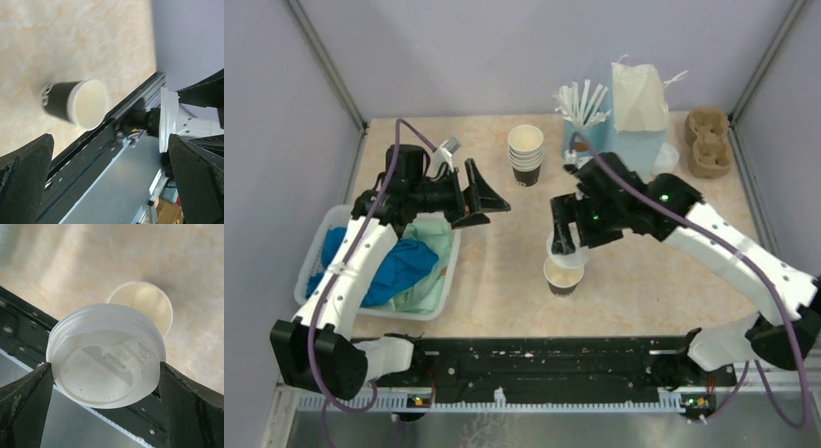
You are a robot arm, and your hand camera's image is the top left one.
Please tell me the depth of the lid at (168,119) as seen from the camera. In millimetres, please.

Looks like 244 millimetres.

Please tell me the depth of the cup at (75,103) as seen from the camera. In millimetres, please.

Looks like 314 millimetres.

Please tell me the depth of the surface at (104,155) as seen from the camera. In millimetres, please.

Looks like 581 millimetres.

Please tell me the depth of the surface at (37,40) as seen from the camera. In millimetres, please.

Looks like 364 millimetres.

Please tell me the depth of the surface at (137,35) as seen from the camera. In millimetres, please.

Looks like 657 millimetres.

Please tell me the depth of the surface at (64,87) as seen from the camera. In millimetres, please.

Looks like 348 millimetres.

